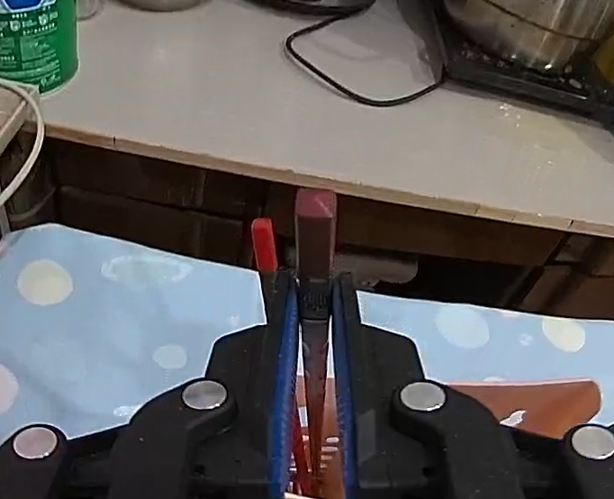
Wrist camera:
**Question:** How far is the grey tabletop at (x=223, y=100) from where the picture was taken?
**Answer:** Roughly 22.1 in.

**Question:** How far is the dark red-brown chopstick at (x=315, y=244) from me, looking through this camera?
**Answer:** Roughly 4.5 in.

**Question:** What is the depth value of the spot at pixel (x=246, y=4)?
**Answer:** Roughly 28.4 in.

**Question:** Could you work out the distance between the brighter red stick at (x=264, y=249) and the spot at pixel (x=513, y=447)?
**Answer:** Roughly 5.9 in.

**Question:** Which one's nearer, the brighter red stick at (x=264, y=249) or the spot at pixel (x=554, y=25)?
**Answer:** The brighter red stick at (x=264, y=249).

**Question:** What is the distance between the dark red-brown chopstick at (x=315, y=244) and the grey tabletop at (x=223, y=100), measured point to point?
**Answer:** Roughly 18.9 in.

